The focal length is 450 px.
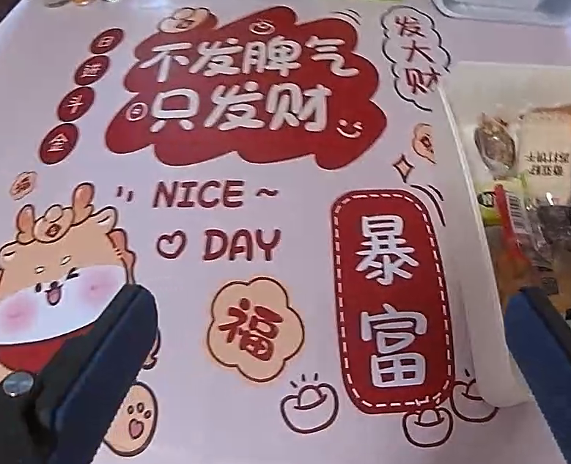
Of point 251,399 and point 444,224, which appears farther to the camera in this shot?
point 444,224

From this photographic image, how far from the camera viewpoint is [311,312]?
376 mm

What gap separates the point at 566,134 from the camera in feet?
1.250

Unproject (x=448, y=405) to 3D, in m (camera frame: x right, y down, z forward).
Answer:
(0.125, 0.142, 0.325)

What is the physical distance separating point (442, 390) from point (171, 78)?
18.44 inches

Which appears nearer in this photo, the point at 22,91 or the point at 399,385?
the point at 399,385

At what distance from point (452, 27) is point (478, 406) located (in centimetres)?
50.4

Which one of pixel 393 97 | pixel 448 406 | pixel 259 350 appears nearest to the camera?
pixel 448 406

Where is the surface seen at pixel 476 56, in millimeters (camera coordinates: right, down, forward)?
(254, -228, 527)

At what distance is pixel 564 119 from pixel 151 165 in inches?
17.31

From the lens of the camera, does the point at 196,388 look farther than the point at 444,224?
No

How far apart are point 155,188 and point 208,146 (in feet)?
0.245

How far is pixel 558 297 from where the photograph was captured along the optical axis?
31.0 centimetres

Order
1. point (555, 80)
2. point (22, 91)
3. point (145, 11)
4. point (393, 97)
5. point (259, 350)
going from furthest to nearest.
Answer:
1. point (145, 11)
2. point (22, 91)
3. point (393, 97)
4. point (555, 80)
5. point (259, 350)

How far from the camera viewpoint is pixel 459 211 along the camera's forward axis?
0.360 metres

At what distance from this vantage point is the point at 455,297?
14.55 inches

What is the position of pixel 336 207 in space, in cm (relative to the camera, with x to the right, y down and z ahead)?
(4.9, -2.3, 42.7)

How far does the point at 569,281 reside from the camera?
0.315 metres

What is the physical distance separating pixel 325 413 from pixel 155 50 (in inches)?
19.91

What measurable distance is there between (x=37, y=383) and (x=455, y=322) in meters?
0.345

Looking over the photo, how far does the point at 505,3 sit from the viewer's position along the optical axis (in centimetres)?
54.1

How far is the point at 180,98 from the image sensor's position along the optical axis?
0.519m

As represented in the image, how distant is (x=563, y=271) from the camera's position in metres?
0.320
